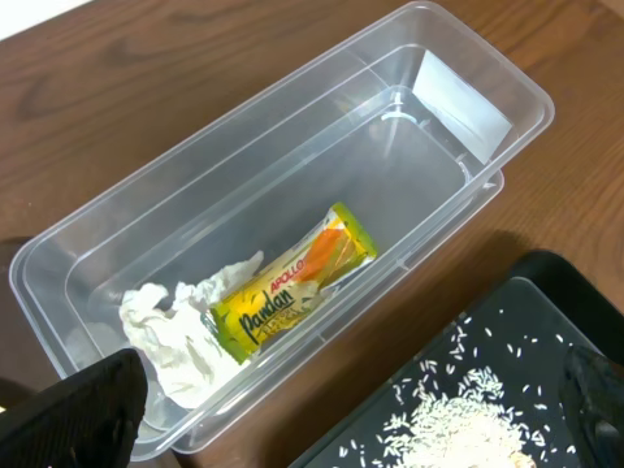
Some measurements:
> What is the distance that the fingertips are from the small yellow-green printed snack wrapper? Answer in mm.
Close to 213 mm.
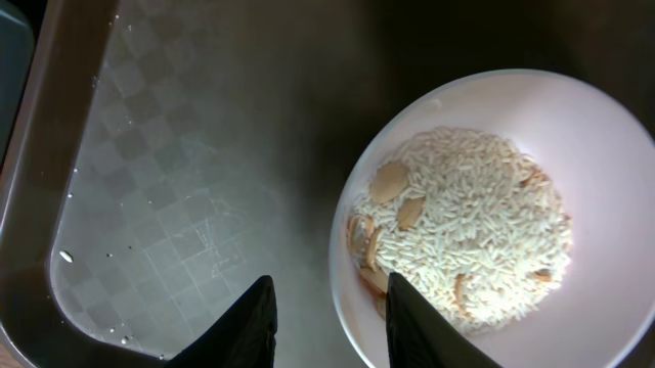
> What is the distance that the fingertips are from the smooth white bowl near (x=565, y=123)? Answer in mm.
Close to 111 mm.
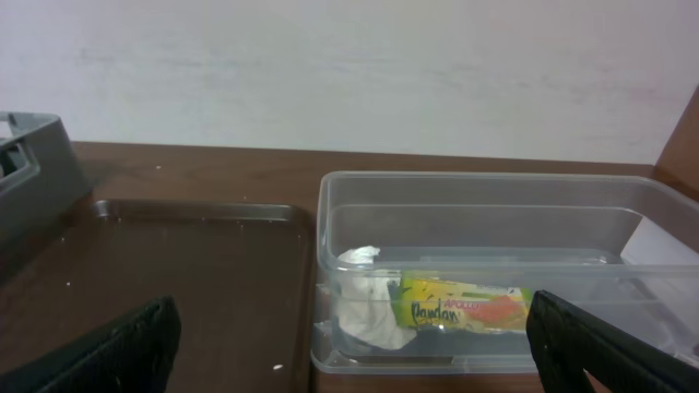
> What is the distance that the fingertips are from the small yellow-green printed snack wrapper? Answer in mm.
Close to 227 mm.
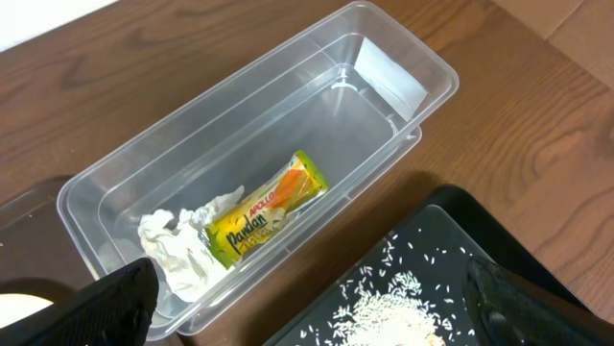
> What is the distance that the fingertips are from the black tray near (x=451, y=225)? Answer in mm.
Close to 278 mm.
